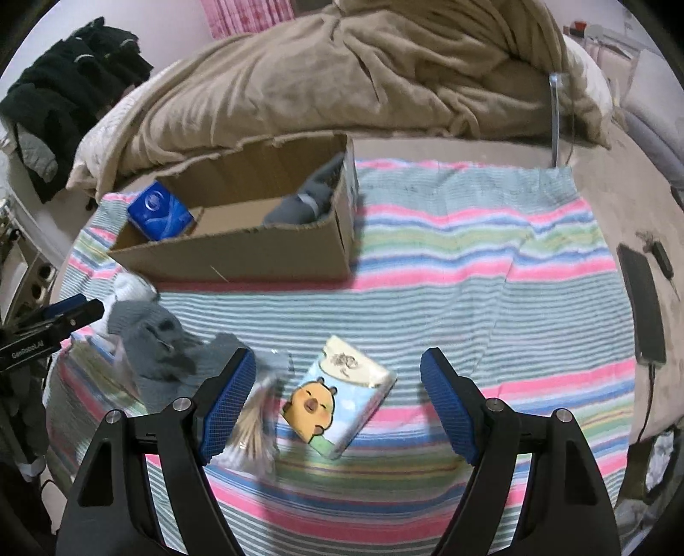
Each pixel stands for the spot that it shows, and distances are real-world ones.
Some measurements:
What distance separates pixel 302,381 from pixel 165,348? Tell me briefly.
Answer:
Looks like 9.0 centimetres.
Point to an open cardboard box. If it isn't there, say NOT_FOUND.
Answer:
257,252
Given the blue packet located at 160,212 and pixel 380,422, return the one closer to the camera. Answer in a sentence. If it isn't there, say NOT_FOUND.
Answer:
Pixel 380,422 is closest.
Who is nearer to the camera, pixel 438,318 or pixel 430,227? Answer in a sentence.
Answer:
Pixel 438,318 is nearer the lens.
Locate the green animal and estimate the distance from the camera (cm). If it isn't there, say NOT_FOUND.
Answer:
NOT_FOUND
